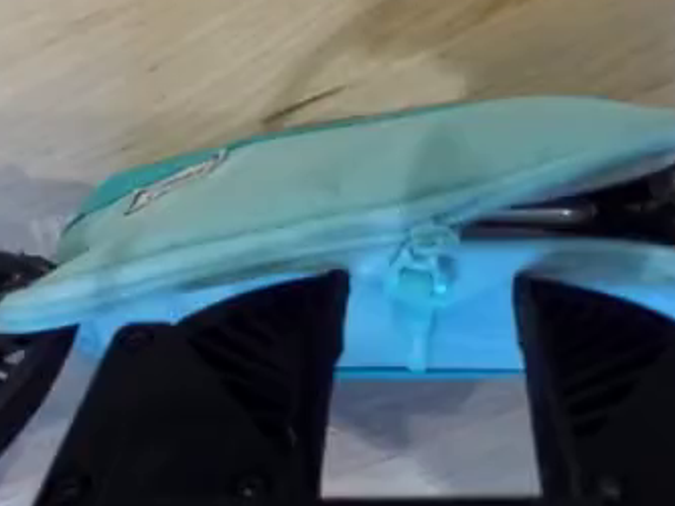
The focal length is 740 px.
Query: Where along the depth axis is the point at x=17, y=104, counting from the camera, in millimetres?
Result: Around 294 millimetres
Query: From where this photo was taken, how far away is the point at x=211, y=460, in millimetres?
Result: Around 119 millimetres
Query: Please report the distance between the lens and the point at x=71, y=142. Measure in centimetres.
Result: Around 29.3 centimetres
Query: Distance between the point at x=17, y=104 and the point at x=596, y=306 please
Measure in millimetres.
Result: Around 235 millimetres
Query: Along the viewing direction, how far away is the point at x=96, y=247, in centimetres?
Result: Around 22.8 centimetres
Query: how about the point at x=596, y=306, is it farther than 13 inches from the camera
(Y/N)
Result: N
